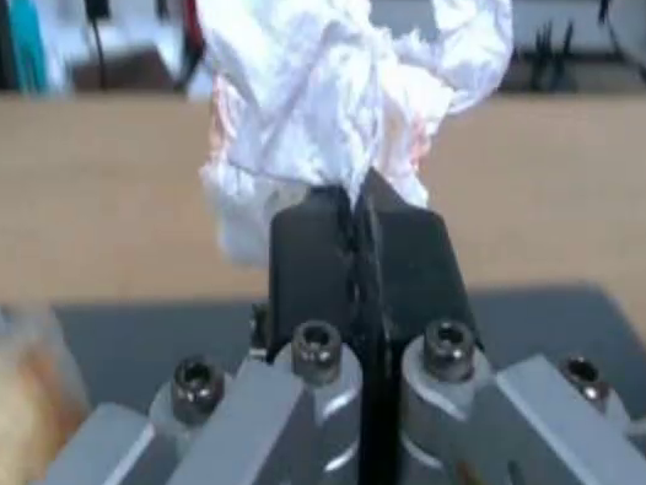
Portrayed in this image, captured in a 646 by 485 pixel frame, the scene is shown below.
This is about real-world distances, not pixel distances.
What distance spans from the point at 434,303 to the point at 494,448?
0.092 feet

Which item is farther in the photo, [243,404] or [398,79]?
[398,79]

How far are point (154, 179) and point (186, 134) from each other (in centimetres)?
6.5

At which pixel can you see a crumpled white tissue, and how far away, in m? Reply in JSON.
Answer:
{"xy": [340, 59], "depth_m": 0.138}

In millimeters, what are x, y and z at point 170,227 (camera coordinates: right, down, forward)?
(-108, -8, 419)

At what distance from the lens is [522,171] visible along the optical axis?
0.503 metres

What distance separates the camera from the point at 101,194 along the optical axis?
44.0 centimetres

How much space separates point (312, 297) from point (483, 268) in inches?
12.34

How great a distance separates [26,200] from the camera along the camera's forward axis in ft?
1.406

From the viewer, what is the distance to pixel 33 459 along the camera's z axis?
0.229 metres

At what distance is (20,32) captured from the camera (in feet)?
2.608

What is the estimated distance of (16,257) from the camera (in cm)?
38.4

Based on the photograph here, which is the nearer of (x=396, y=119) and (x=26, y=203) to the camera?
(x=396, y=119)

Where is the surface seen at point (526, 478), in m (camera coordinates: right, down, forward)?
(0.026, 0.023, 0.081)

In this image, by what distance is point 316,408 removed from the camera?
0.094 meters

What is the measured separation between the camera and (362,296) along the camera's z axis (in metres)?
0.115

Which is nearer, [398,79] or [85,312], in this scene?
[398,79]

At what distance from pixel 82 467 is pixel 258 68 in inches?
3.31
